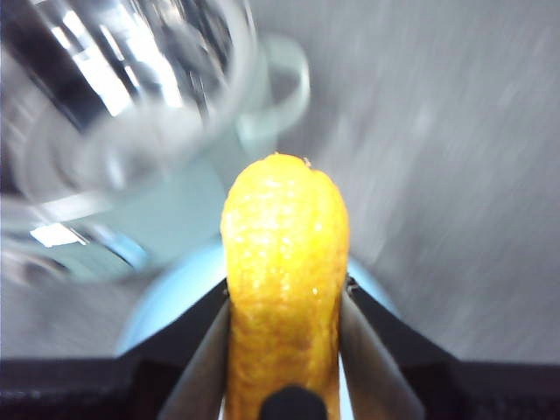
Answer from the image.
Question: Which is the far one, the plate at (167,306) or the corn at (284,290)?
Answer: The plate

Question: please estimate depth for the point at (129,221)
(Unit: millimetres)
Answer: 230 mm

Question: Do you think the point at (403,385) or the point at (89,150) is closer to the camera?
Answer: The point at (403,385)

